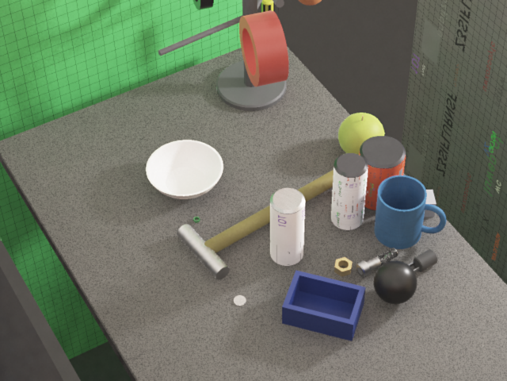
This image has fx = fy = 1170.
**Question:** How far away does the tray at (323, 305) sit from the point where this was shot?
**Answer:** The tray at (323, 305) sits about 1.80 m away.

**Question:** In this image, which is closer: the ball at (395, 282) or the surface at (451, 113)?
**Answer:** The ball at (395, 282).

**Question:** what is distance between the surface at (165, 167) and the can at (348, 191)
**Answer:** Best guess: 0.34 m.

